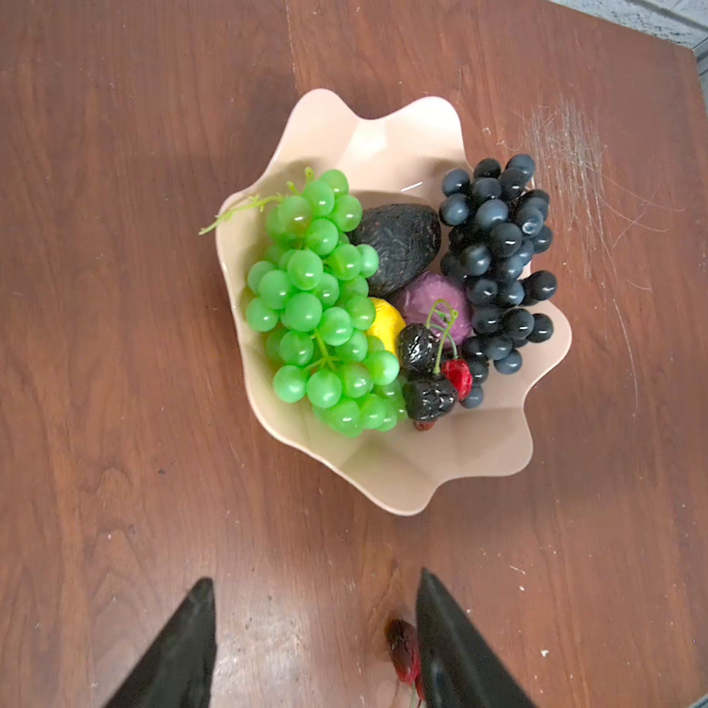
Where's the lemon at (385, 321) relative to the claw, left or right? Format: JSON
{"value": "right"}
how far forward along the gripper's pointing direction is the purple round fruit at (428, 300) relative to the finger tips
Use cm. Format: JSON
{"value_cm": 19.1}
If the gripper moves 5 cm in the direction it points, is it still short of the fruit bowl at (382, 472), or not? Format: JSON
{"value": true}
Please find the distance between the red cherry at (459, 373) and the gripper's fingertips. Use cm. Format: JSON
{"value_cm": 18.3}
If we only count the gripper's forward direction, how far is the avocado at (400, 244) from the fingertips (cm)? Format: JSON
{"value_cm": 19.3}
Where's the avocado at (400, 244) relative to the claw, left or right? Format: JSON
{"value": "right"}
